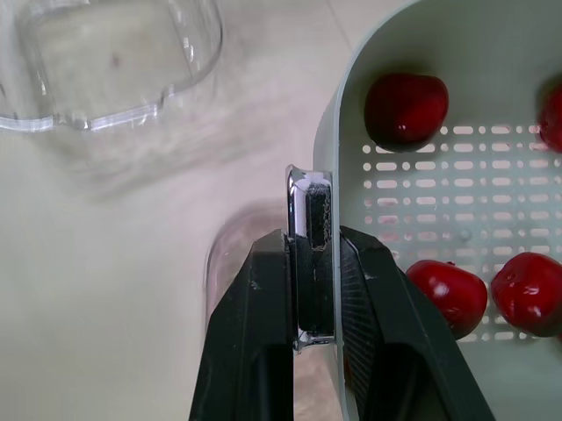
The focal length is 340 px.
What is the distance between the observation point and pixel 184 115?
0.868 feet

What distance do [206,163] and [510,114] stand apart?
195 millimetres

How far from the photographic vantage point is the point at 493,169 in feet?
0.457

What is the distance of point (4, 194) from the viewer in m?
0.231

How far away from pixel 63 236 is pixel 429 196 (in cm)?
23.3

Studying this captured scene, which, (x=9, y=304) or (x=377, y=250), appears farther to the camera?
(x=9, y=304)

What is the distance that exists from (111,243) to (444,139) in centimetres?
21.8

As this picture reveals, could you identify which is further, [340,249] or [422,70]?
[422,70]

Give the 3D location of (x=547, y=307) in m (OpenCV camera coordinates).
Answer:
(0.091, 0.033, 0.117)

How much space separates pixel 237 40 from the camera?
278 mm

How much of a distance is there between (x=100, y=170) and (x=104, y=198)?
0.069 feet

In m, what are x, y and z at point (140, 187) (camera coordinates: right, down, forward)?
(-0.103, -0.018, 0.250)

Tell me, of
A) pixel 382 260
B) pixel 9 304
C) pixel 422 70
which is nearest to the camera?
pixel 382 260

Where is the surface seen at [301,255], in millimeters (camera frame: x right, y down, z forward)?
(4, 10, 80)

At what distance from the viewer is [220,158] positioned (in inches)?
10.39

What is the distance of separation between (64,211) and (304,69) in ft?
0.700

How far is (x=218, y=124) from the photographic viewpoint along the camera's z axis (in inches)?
10.54

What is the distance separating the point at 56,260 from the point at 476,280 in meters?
0.249

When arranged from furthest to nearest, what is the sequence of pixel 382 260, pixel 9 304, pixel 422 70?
pixel 9 304 → pixel 422 70 → pixel 382 260

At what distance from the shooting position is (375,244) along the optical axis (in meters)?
0.079

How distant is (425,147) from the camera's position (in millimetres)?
137

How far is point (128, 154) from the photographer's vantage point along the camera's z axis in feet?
0.830

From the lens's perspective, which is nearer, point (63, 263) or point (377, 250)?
point (377, 250)
